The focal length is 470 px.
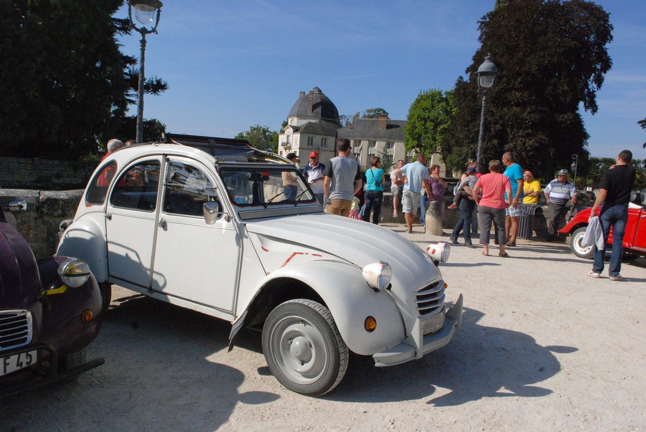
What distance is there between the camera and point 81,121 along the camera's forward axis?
986 inches

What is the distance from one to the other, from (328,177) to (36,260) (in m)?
4.71

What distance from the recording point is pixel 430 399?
140 inches

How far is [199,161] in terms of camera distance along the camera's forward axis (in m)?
4.38

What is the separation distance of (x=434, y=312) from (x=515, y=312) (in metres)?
2.49

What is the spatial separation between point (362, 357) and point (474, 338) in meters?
1.30

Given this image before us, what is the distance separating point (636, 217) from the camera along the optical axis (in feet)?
29.6

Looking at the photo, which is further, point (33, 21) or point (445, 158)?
point (445, 158)

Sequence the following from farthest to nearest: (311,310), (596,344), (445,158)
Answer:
(445,158), (596,344), (311,310)

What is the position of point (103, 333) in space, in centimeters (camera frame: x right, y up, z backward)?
(-220, -118, -471)

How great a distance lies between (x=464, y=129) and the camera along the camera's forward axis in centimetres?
3772

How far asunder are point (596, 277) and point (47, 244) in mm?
8533

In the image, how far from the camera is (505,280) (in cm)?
718

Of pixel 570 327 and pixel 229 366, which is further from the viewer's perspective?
pixel 570 327

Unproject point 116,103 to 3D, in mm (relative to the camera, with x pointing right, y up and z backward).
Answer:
(-11855, 6444, -26922)

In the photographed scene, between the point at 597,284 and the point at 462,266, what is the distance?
2006 millimetres

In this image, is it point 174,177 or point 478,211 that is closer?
point 174,177

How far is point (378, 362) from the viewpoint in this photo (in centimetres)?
330

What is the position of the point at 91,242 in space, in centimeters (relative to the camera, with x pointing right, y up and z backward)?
(-241, -28, -490)

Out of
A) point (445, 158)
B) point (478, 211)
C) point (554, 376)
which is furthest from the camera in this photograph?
point (445, 158)

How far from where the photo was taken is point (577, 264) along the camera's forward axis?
877 centimetres

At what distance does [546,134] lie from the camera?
32781 millimetres

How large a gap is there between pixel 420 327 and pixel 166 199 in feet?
8.61
